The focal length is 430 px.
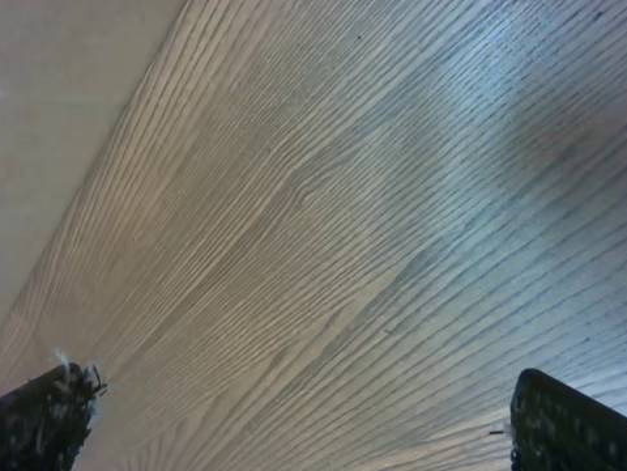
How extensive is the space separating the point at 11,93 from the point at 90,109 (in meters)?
0.07

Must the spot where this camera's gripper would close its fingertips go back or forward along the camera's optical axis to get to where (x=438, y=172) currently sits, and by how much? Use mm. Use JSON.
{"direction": "forward", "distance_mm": 177}

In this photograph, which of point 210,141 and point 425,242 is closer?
point 425,242

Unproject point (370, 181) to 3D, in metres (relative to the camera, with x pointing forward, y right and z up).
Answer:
(0.294, 0.039, 0.037)

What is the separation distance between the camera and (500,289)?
274 mm

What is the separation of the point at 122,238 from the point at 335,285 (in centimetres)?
23.7

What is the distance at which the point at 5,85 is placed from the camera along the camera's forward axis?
281mm

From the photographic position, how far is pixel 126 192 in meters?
0.41

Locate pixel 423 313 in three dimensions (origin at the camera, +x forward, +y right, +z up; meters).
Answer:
(0.302, 0.078, -0.055)

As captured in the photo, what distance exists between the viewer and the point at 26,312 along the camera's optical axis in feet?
1.83

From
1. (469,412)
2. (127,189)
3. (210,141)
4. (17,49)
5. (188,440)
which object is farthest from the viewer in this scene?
(188,440)

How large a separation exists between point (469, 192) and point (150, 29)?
0.27 metres

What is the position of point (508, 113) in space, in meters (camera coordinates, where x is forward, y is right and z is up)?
(0.245, 0.113, 0.071)

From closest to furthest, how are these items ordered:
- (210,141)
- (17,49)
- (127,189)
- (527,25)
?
(527,25)
(17,49)
(210,141)
(127,189)

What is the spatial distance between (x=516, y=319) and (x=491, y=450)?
10.7cm

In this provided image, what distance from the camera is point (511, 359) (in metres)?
0.28

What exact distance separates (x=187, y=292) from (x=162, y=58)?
20.9 centimetres

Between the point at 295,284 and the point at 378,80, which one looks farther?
the point at 295,284

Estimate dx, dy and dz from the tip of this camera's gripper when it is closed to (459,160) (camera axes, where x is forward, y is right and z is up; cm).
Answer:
(16.9, 9.2, 8.1)

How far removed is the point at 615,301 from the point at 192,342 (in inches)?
13.84

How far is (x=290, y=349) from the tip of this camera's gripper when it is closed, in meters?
0.28

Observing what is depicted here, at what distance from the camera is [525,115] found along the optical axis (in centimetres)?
24.2

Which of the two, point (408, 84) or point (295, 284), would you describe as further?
point (295, 284)

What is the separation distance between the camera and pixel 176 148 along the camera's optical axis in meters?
0.36

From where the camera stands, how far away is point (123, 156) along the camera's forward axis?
1.302 feet

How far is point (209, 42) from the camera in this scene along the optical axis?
32.2 centimetres

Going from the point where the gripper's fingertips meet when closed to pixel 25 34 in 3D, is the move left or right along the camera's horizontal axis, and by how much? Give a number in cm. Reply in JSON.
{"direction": "left", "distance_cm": 17.9}
